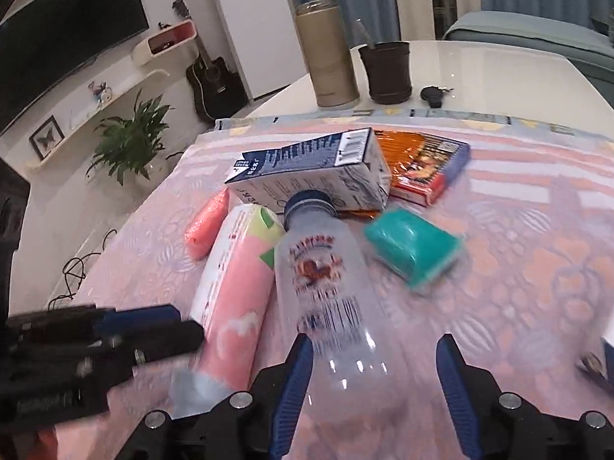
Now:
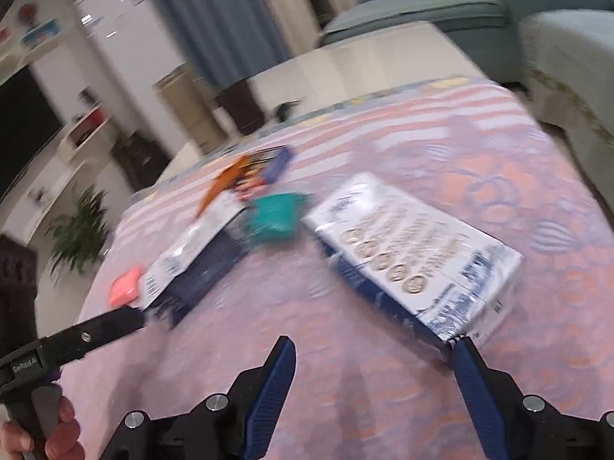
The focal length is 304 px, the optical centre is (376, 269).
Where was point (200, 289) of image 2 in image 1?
hidden
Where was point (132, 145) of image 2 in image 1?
[211, 70]
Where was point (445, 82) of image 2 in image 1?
out of view
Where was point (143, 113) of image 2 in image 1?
[231, 42]
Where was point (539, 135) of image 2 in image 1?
out of view
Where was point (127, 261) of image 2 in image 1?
[199, 200]
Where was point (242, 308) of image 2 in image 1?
[420, 351]
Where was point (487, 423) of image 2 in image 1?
on the gripper
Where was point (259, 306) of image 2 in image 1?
hidden
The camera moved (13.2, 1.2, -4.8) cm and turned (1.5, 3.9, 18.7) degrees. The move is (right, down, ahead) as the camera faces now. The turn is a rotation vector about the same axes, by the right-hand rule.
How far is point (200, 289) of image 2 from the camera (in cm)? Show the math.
In image 1: hidden, so can't triangulate
Estimated depth ≈ 23.6 cm
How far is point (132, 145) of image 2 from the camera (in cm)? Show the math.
In image 1: (211, 70)
Lens distortion: too large to triangulate
Estimated depth ≈ 147.3 cm
